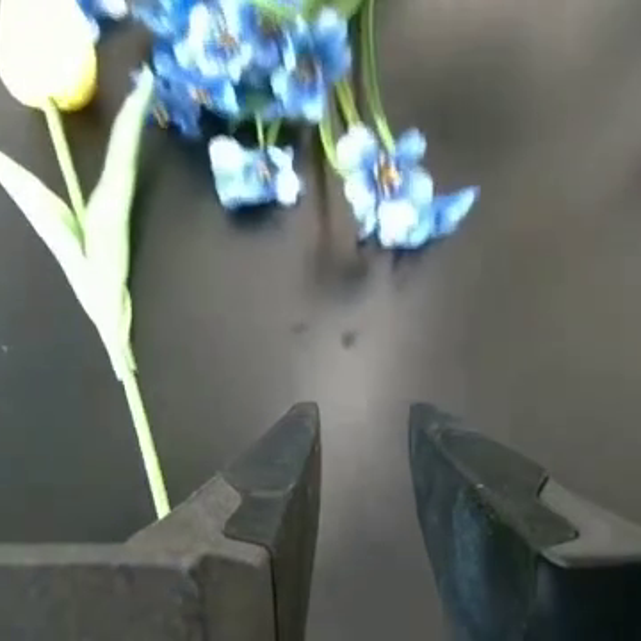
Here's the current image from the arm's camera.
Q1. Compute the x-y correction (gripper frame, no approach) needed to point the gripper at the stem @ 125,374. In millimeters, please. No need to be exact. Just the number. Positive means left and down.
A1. [82, 36]

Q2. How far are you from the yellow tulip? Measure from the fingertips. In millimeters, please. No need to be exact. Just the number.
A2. 203

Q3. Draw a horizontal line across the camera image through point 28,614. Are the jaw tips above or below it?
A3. Above

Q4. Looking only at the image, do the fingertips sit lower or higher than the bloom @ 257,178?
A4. Lower

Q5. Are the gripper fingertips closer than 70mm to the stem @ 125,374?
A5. No

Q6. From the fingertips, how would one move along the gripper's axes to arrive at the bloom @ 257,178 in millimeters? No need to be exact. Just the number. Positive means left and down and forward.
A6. [33, -32, 138]

